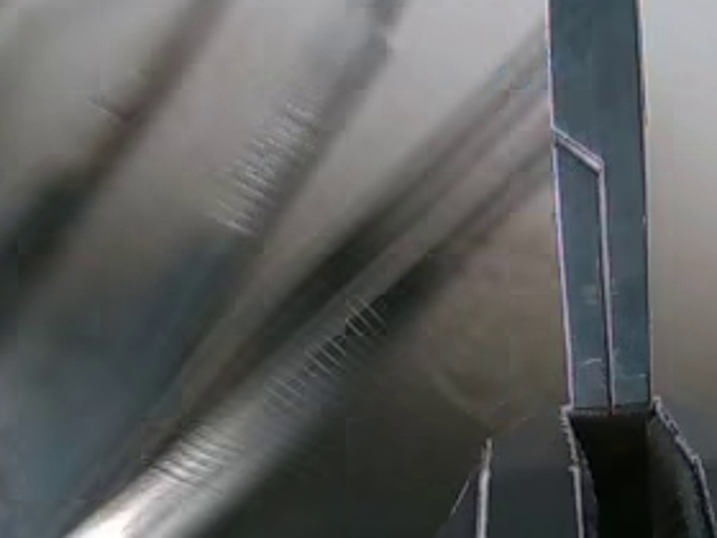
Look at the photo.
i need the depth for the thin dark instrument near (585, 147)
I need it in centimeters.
9.9 centimetres.
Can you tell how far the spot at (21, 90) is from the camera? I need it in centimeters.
18.9 centimetres.
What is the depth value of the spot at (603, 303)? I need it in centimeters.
9.3 centimetres.
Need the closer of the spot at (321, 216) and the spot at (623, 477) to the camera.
The spot at (623, 477).
